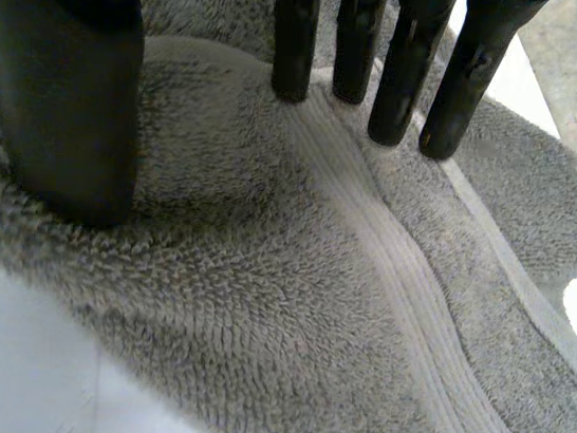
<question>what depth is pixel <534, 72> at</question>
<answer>0.572 m.</answer>
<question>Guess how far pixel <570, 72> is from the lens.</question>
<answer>0.538 m.</answer>
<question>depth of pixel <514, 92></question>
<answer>0.508 m.</answer>
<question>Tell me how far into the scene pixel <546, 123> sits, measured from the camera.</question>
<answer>0.528 m.</answer>
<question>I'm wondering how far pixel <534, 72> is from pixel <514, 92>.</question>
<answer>0.103 m.</answer>
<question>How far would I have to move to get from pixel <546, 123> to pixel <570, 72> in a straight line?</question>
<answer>0.080 m.</answer>
